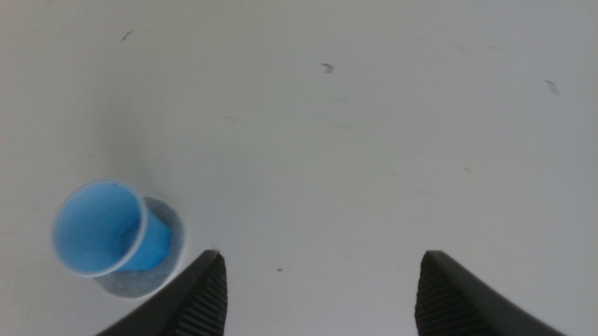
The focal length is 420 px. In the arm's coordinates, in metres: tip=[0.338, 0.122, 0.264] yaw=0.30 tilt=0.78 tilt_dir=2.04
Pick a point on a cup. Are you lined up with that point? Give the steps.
Cup: at (100, 229)
Where the gripper would land if lowered vertically: (355, 329)
Gap right in the image ≈ -0.205 m
Gap up in the image ≈ 0.074 m
Image right, in the arm's axes = (cos(yaw), sin(yaw)) = (cos(0.30), sin(0.30)) = (0.955, 0.296)
Image up, in the arm's axes = (-sin(yaw), cos(yaw)) = (-0.296, 0.955)
Move = gap right * image right + gap up * image up = -0.205 * (0.955, 0.296) + 0.074 * (-0.296, 0.955) = (-0.218, 0.010) m
Target = tip + move = (0.338, 0.122) + (-0.218, 0.010) = (0.120, 0.132) m
Length of the move = sqrt((-0.218)^2 + 0.010^2) = 0.218 m
Lined up (within 0.02 m)? 0.218 >= 0.02, so no
